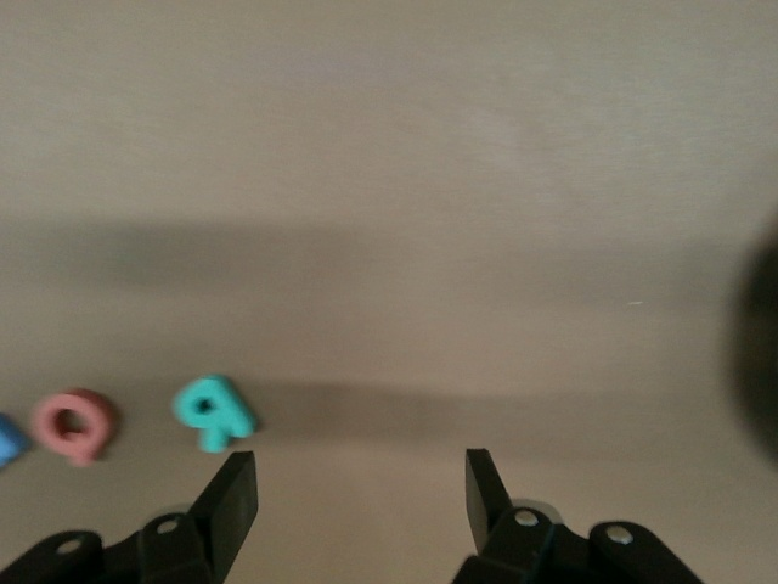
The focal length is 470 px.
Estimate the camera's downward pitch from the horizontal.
approx. 78 degrees
